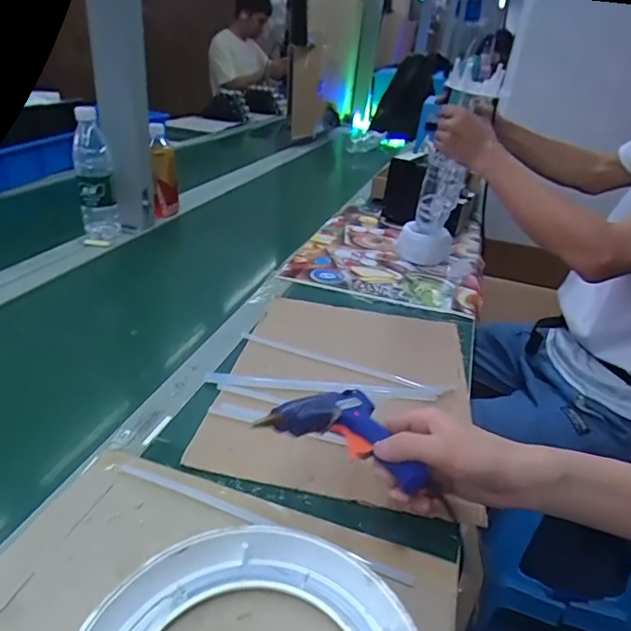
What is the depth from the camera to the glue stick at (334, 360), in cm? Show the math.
Edges: (246, 337), (444, 392)
Real size parallel to the image plane ≈ 25.9 cm
Apparent size = √((444 − 246)² + (392 − 337)²) = 205 px
Focal length ≈ 490 px
Distance from the camera = focal length × real size ÷ apparent size = 490 × 25.9 ÷ 205 = 61.9 cm
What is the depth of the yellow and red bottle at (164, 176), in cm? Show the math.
Edges: (161, 144), (166, 218)
Real size parallel to the image plane ≈ 15.3 cm
Apparent size = √((166 − 161)² + (218 − 144)²) = 74 px
Distance from the camera = focal length × real size ÷ apparent size = 490 × 15.3 ÷ 74 = 101.3 cm
